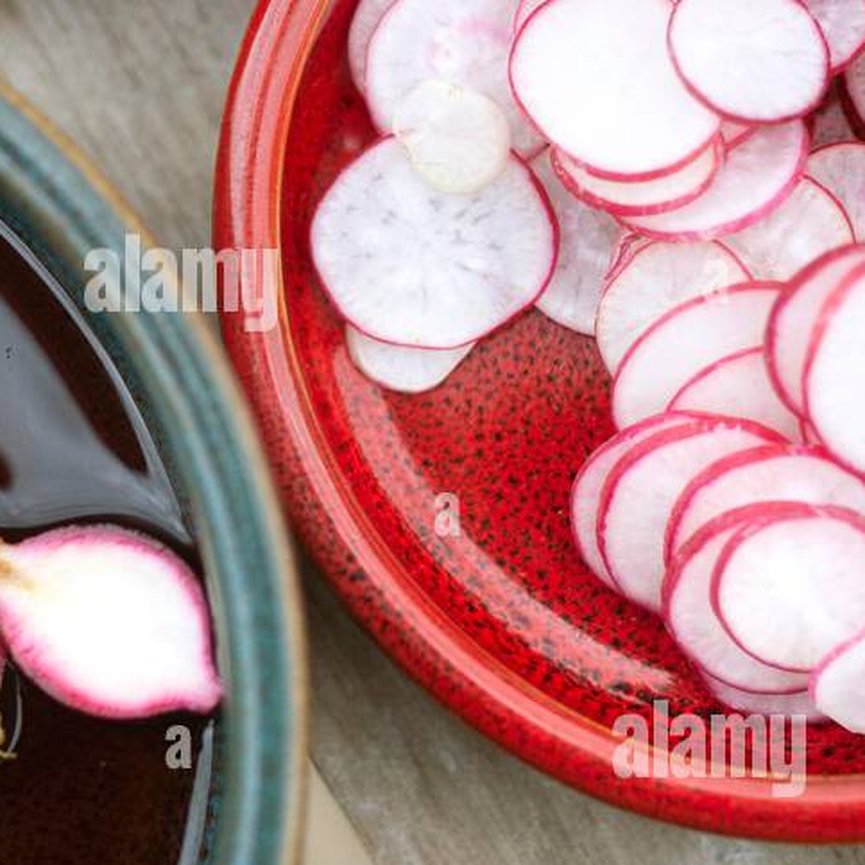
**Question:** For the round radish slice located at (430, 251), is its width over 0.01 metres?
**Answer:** yep

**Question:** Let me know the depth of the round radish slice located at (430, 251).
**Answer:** 11.7 inches or so.

